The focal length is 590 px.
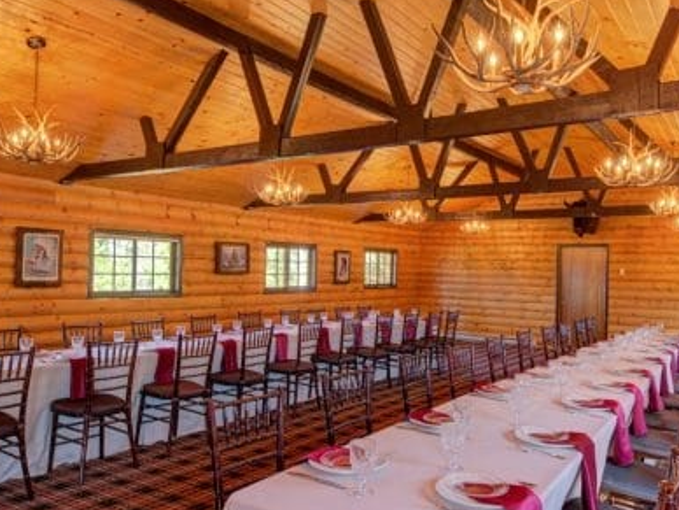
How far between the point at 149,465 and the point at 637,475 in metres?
3.55

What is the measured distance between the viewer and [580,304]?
485 inches

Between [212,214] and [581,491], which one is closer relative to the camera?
[581,491]

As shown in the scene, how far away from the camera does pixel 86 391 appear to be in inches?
180

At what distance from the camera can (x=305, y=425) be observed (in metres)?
5.85

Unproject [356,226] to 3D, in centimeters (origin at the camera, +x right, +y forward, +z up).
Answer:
(39, 1249, 59)

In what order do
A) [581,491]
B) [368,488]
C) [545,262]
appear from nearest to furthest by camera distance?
[368,488] < [581,491] < [545,262]

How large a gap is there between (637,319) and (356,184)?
6.41 meters

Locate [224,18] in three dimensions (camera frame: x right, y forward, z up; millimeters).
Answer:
(-926, 4971, 1943)

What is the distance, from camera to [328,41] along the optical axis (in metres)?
5.41

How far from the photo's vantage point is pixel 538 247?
12.8 m

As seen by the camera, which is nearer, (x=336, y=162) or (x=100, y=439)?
(x=100, y=439)

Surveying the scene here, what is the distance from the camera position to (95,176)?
676cm

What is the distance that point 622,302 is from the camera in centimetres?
1181

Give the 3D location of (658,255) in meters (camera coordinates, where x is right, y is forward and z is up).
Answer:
(6.42, 11.39, 0.00)

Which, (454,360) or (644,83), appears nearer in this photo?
(644,83)

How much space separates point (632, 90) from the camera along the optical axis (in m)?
3.58

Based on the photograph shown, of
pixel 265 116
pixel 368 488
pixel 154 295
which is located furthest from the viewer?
pixel 154 295

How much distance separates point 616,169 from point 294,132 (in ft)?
13.6

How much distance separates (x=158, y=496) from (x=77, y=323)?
4177mm

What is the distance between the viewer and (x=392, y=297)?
1367cm

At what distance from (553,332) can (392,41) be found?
4.19 meters

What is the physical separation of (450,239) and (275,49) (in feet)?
30.4
